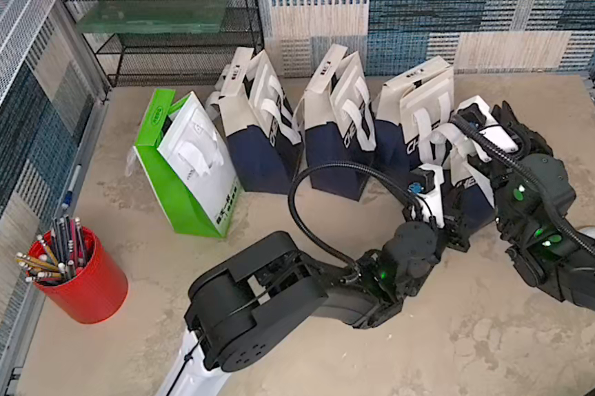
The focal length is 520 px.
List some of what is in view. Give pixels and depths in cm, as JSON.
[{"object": "green white takeout bag", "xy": [184, 159], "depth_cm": 80.8}, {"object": "black wire mesh shelf", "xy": [134, 38], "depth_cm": 115.9}, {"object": "green folder on shelf", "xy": [132, 16], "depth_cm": 100.0}]
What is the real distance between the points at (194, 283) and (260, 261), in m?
0.072
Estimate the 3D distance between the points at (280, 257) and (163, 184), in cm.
36.8
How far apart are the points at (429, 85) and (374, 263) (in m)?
0.295
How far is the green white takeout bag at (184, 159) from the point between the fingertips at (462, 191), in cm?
45.4
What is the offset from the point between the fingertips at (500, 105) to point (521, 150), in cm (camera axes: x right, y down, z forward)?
0.2, 6.5, -8.2
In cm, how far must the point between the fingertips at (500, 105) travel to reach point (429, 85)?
11.6
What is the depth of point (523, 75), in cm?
127.7
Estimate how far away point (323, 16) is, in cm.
114.1
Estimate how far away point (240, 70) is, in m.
0.862
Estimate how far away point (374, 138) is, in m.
0.950
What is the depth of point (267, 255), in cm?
56.2
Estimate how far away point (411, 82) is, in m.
0.841
